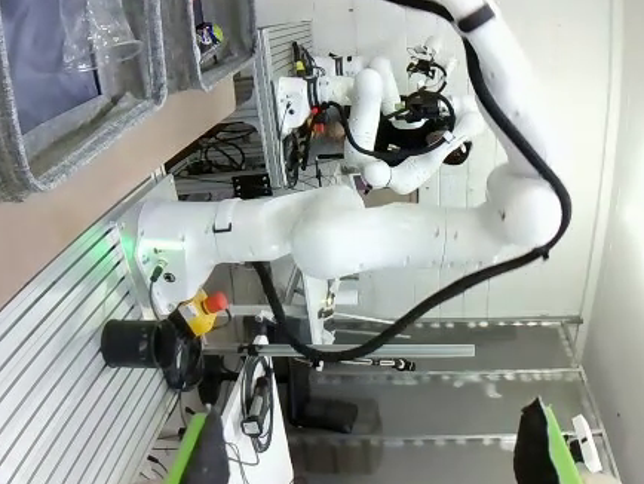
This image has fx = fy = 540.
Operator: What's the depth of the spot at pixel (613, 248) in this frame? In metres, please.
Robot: around 3.36m
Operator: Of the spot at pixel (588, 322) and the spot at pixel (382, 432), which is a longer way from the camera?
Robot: the spot at pixel (588, 322)
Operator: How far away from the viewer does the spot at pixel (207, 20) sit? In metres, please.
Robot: around 0.87m
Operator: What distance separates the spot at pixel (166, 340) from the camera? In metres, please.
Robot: around 0.85m
